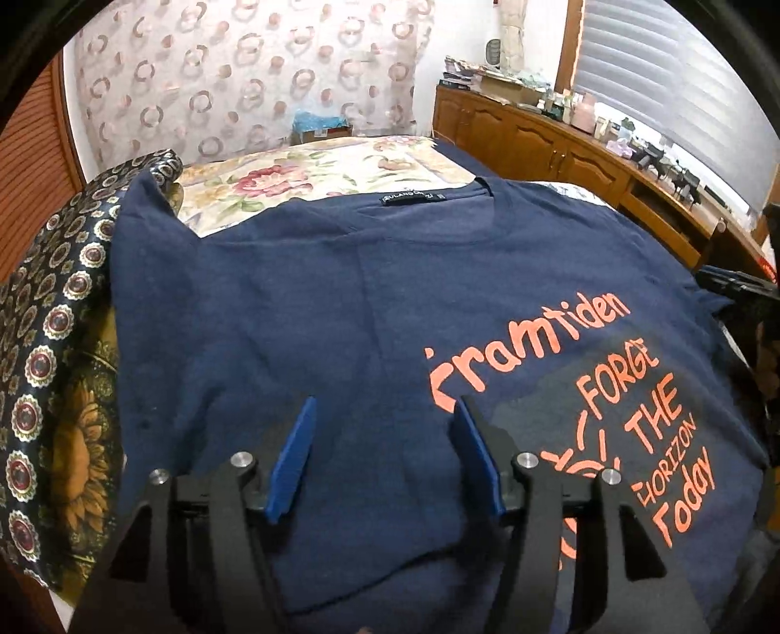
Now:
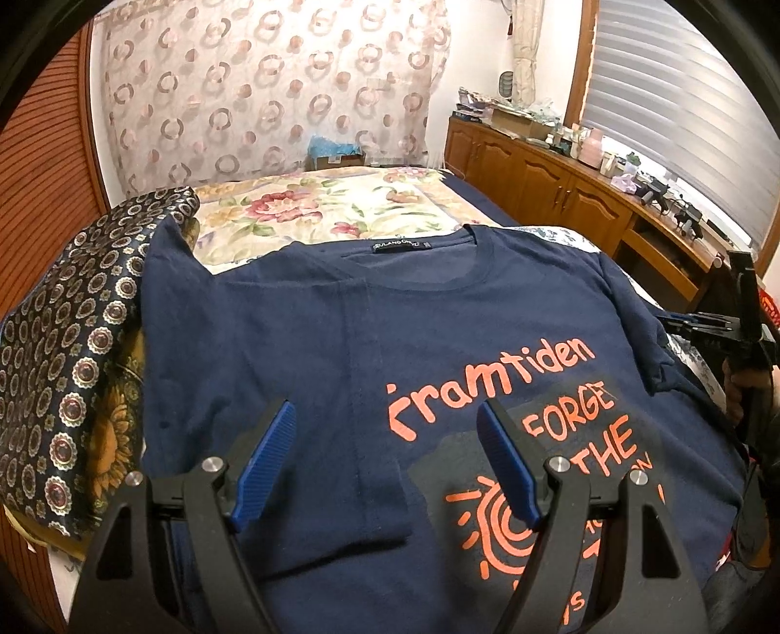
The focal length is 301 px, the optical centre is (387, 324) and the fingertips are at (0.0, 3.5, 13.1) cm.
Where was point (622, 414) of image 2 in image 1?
[667, 372]
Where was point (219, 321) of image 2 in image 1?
[209, 287]
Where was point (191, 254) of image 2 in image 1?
[173, 216]
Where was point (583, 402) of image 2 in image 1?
[631, 359]
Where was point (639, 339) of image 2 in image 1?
[672, 295]
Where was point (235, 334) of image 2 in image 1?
[229, 301]
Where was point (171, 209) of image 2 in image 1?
[149, 169]
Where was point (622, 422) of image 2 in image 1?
[667, 380]
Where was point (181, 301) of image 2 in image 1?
[160, 265]
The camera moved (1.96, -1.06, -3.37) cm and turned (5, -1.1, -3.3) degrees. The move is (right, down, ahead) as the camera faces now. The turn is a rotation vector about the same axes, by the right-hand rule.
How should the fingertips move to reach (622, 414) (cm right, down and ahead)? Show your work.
In image 1: (667, 372)
Lens distortion: too large to triangulate
Depth by eye ≈ 16.4 cm
Right of the camera ≈ 17.3 cm
Down from the camera ≈ 6.7 cm
From the fingertips = (right, down, depth) - fingertips = (17.3, 6.7, 16.4) - (0.0, 3.5, 13.1) = (17.3, 3.2, 3.3) cm
Between the fingers? no
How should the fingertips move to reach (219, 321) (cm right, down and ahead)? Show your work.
In image 1: (209, 287)
Lens distortion: too large to triangulate
Depth by eye ≈ 17.6 cm
Right of the camera ≈ -11.1 cm
Down from the camera ≈ -0.2 cm
From the fingertips = (right, down, depth) - fingertips = (-11.1, -0.2, 17.6) - (0.0, 3.5, 13.1) = (-11.1, -3.7, 4.5) cm
Between the fingers? no
